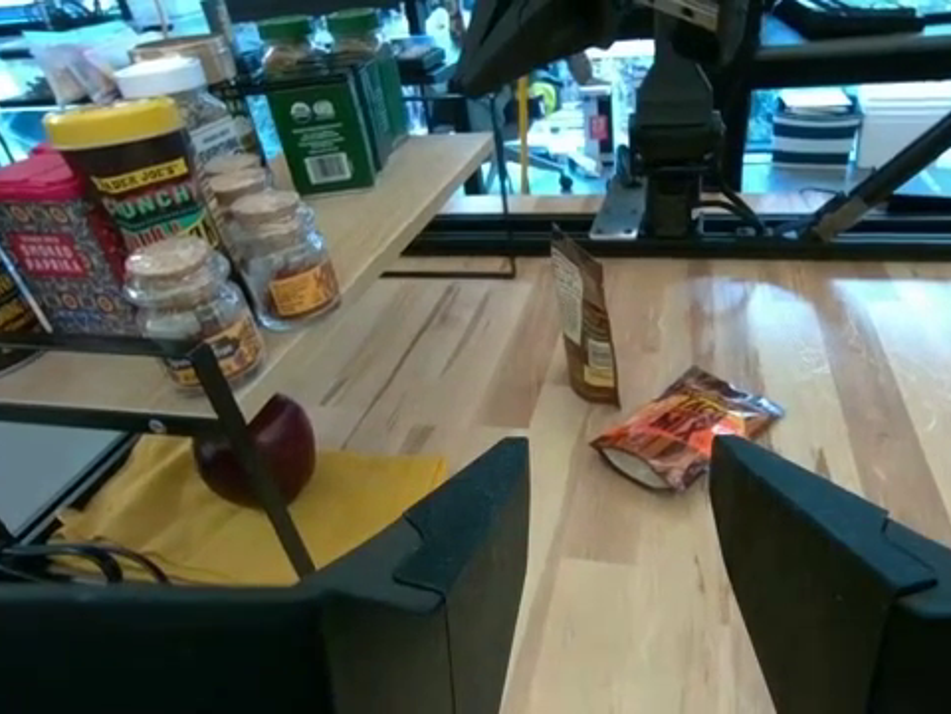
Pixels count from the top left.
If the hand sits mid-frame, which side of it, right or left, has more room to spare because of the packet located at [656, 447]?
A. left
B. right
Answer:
A
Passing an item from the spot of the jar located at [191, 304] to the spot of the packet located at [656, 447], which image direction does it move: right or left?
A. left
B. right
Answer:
B
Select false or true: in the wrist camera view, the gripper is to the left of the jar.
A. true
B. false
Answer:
B
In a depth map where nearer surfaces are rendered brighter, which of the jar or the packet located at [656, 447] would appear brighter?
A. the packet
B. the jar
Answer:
B
